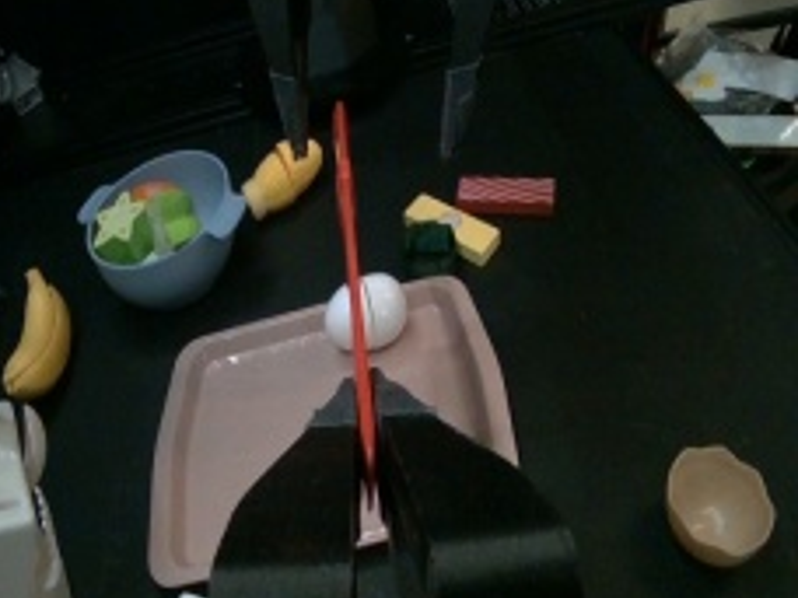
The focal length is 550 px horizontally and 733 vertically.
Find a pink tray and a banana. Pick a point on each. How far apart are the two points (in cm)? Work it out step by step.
Pink tray: pixel (239, 396), depth ≈ 40.4 cm
Banana: pixel (40, 354), depth ≈ 44.9 cm
Gap in the image plane ≈ 17.5 cm
Depth gap = 44.9 - 40.4 = 4.5 cm
Distance = √(gap in the image plane² + depth gap²) = √(17.5² + 4.5²) = 18.1 cm
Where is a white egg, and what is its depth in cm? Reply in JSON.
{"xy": [386, 309], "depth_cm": 38.1}
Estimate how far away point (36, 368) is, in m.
0.444
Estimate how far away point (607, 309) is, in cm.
38.3
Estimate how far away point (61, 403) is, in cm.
44.9
